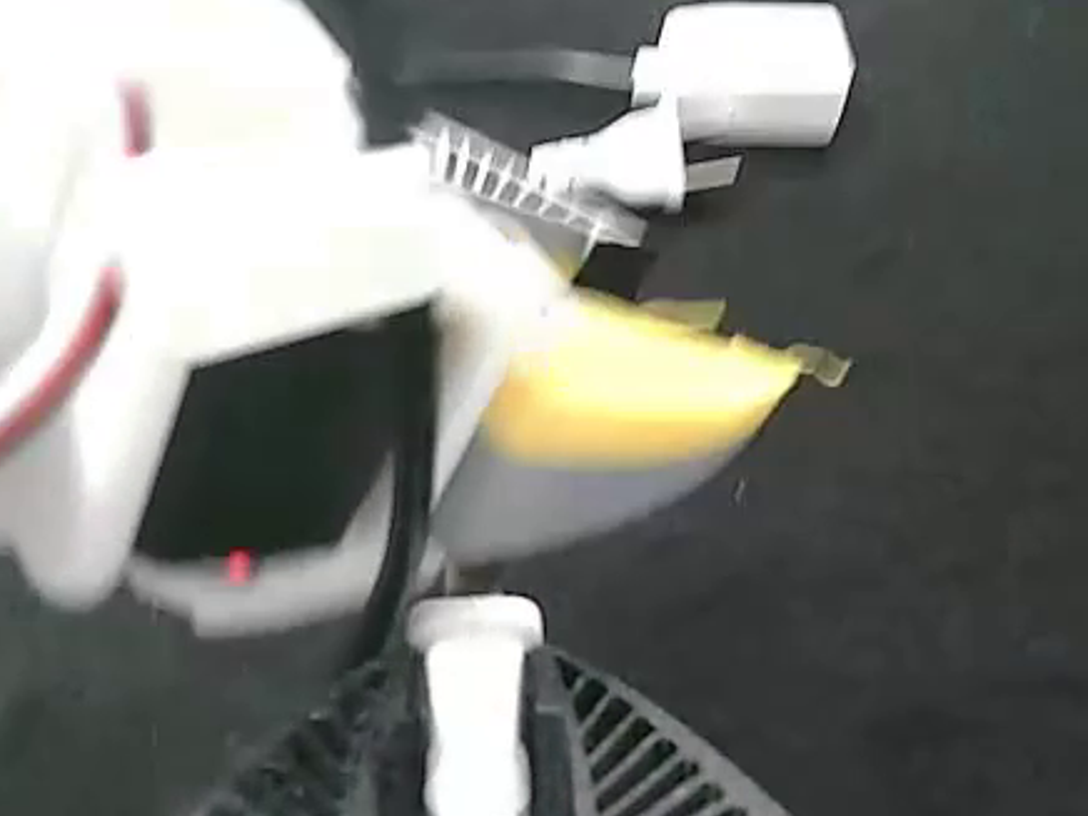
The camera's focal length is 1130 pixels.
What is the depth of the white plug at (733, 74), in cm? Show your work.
Physical size ≈ 5.7 cm
Opposite edges: (632, 74), (854, 74)
Size in the image = 854 - 632 = 222 px
Distance from the camera = focal length × physical size / size in the image = 1130 × 5.7 / 222 = 29.0 cm
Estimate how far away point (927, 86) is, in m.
0.32
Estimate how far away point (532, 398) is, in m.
0.12
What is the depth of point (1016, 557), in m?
0.24
